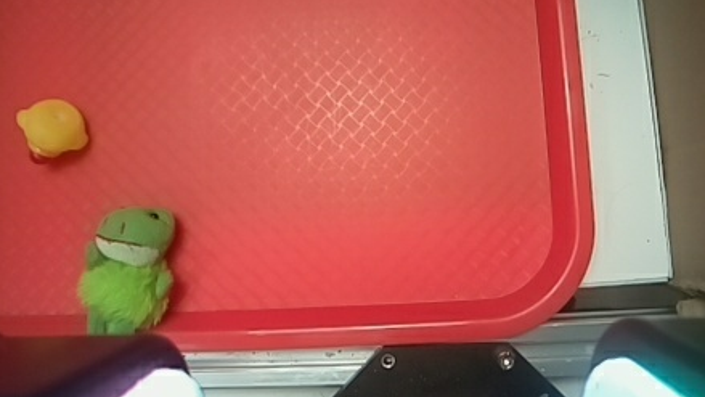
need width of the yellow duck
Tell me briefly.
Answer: About 3.5 centimetres.
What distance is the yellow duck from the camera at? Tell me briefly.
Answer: Roughly 30.3 centimetres.
